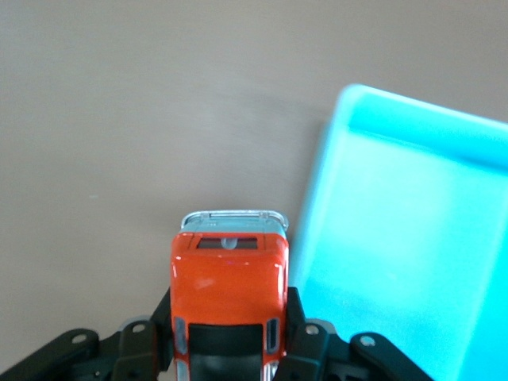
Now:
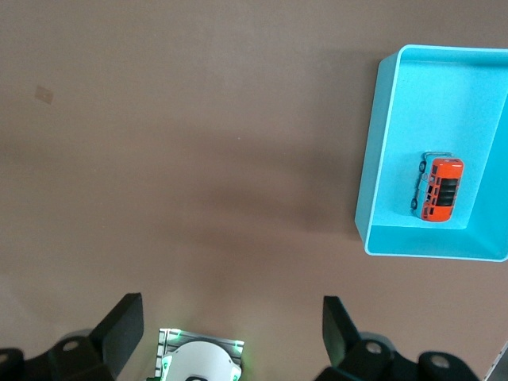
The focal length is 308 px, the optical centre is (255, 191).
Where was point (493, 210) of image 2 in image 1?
out of view
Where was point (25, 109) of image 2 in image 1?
out of view
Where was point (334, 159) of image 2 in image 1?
hidden
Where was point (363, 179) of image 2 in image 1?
hidden
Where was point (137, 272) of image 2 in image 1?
out of view
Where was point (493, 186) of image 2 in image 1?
[487, 355]
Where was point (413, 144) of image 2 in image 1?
[363, 257]
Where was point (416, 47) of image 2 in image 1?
[371, 94]
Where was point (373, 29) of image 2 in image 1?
[317, 76]
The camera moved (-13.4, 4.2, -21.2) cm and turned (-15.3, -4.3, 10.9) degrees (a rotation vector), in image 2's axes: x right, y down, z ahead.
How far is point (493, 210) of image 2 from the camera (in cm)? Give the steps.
Match in image 1: out of view, so can't triangulate
Depth ≈ 53.4 cm
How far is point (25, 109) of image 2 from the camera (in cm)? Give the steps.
Match in image 1: out of view, so can't triangulate
Depth ≈ 55.5 cm
